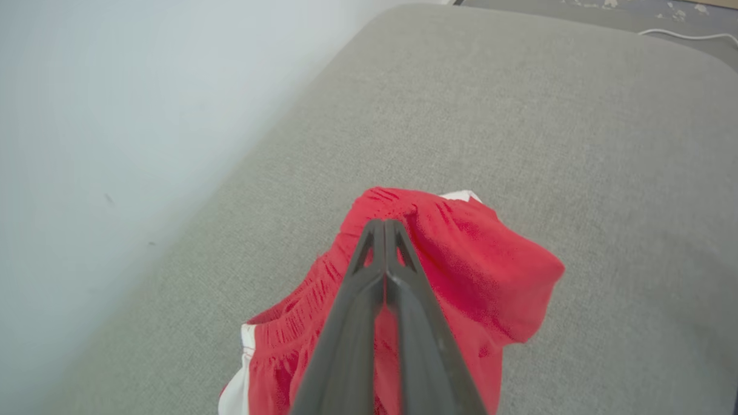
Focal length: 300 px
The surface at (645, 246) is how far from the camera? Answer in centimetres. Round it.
I'd estimate 22 centimetres.
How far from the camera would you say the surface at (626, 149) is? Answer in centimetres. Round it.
Estimated at 26 centimetres.
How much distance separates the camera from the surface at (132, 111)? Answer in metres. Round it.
Depth: 0.38 metres.
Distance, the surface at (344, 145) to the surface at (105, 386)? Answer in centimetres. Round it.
Around 33 centimetres.
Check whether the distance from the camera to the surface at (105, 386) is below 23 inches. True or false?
True
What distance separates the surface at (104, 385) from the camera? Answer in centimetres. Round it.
Somewhere near 25 centimetres.
